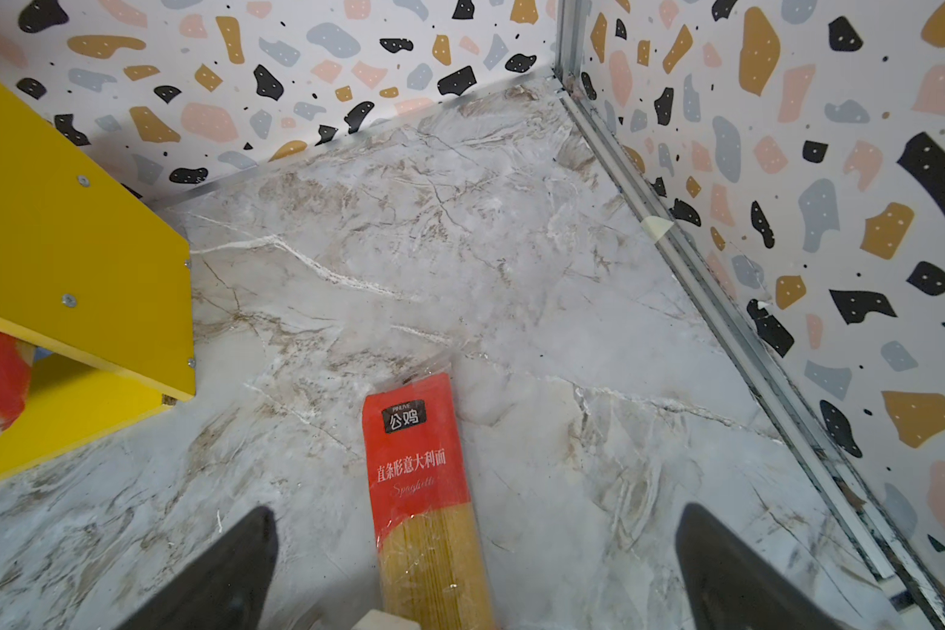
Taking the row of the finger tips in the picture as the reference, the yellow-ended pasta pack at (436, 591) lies below it.
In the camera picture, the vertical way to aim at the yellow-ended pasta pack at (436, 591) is down.
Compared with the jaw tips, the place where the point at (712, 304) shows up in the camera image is higher.
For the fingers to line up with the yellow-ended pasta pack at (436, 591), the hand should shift 0.03 m to the left.
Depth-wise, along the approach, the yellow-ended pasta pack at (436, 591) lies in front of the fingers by 0.11 m.
